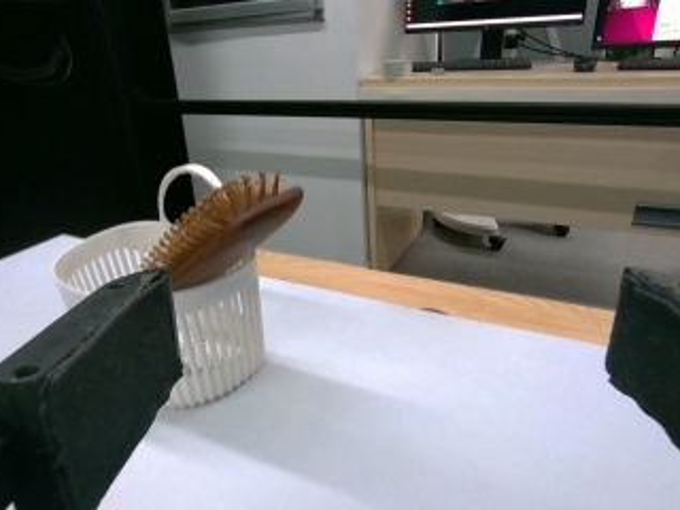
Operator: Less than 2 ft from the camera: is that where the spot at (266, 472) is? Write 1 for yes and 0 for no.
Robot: 1
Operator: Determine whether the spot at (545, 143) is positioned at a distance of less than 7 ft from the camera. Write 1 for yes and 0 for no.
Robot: 1
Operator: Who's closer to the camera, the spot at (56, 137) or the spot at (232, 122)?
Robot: the spot at (56, 137)
